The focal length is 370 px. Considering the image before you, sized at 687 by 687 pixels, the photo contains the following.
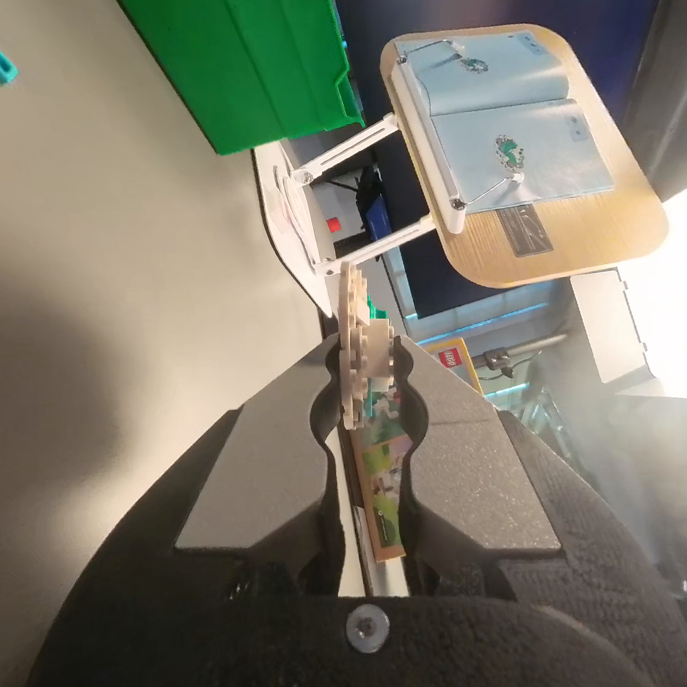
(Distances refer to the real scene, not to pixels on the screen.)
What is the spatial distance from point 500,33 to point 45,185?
21.49 inches

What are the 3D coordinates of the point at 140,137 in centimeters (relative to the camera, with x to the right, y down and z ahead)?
(-9.3, -9.4, 18.8)

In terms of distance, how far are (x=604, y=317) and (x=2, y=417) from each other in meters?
0.683

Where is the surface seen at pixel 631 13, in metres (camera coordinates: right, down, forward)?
(0.908, -1.025, 1.180)

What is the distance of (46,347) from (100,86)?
0.128m

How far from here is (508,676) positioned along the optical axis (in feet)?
0.134

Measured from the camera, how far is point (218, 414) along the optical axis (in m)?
0.171

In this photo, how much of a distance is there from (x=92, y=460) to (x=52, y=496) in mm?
14

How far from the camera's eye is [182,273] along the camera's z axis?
0.182 metres

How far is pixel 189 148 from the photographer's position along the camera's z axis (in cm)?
23.6

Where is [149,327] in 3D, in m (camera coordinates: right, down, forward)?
(-0.072, -0.005, 0.147)

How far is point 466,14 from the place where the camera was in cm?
115.3

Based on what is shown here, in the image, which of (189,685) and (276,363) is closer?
(189,685)

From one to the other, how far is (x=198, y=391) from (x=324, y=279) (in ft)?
1.168

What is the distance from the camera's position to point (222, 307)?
8.18 inches

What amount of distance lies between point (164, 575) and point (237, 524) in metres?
0.013

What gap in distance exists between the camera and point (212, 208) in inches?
9.43

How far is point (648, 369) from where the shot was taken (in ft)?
1.778

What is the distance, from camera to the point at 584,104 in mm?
420
